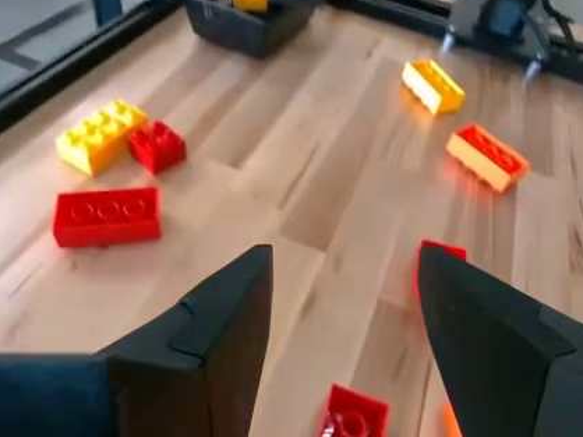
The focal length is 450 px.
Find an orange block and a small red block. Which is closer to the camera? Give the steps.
Orange block: at (474, 148), depth ≈ 39.9 cm
Small red block: at (347, 416), depth ≈ 23.4 cm
Compare the depths: 23.4 < 39.9
Answer: small red block
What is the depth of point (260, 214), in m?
0.344
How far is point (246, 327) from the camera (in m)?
0.075
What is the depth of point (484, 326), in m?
0.077
